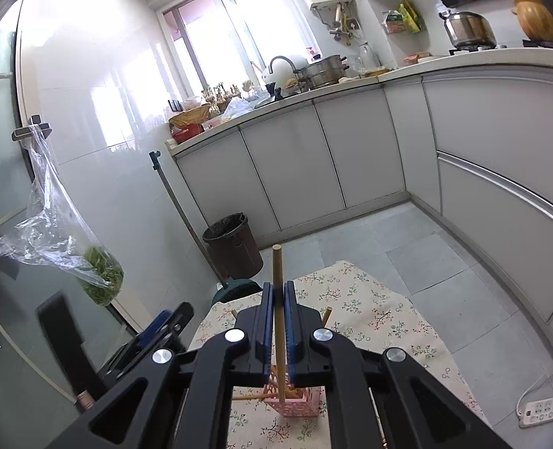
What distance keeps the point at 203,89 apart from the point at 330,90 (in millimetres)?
1169

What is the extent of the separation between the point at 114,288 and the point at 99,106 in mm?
799

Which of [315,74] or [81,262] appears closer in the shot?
[81,262]

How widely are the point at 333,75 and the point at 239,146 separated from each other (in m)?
0.710

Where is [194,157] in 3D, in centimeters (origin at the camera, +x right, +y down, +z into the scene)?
(-45.8, -37.3, 120.7)

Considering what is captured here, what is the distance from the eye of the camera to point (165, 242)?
92.0 cm

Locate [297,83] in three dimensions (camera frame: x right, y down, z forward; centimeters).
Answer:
(13.0, -91.2, 130.7)

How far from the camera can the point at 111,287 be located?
1.081 ft

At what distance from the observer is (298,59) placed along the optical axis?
1308 millimetres

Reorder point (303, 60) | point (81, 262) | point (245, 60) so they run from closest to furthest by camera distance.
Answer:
point (81, 262), point (303, 60), point (245, 60)

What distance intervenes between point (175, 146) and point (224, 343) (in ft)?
4.447

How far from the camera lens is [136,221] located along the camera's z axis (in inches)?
30.46

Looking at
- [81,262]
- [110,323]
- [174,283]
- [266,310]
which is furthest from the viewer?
[174,283]

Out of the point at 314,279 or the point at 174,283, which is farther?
the point at 174,283

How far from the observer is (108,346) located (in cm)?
37.9

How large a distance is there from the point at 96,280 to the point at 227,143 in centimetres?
101.8

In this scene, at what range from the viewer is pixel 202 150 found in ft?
3.903

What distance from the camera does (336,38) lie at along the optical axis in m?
1.306

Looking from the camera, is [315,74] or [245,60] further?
[245,60]

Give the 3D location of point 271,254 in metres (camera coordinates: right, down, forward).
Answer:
(-0.033, 0.178, 1.386)

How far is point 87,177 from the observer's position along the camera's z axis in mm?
562

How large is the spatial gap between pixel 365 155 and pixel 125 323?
1.307 meters

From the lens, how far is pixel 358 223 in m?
1.328
